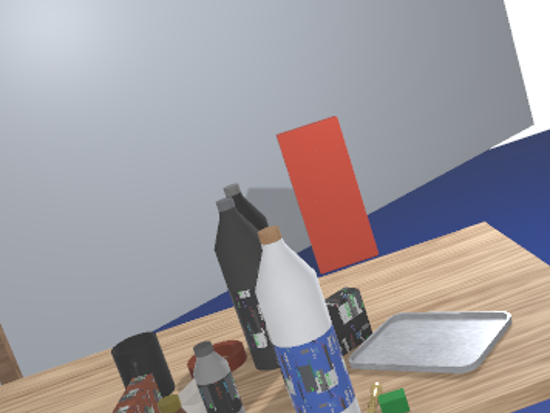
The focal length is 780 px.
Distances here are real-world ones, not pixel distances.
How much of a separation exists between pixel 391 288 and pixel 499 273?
0.735 feet

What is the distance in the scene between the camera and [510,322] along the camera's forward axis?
126.0 cm

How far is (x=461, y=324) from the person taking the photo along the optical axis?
1316 millimetres

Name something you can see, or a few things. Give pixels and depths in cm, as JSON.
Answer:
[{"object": "bottle", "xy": [241, 279], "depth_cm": 136.0}, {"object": "mug", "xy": [142, 361], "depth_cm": 140.9}]

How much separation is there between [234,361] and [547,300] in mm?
570

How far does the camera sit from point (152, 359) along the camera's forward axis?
1418mm

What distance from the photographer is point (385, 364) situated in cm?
125.0

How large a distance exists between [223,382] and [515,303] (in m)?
0.514

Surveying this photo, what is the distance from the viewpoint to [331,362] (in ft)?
3.545

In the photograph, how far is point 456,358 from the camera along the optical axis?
1.208m

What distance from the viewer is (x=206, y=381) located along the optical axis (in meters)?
1.231

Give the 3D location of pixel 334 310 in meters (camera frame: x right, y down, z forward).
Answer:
(0.103, 0.179, 1.344)

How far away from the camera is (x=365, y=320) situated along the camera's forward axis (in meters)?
1.386

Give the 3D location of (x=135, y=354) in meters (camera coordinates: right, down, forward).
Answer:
(-0.245, 0.262, 1.404)
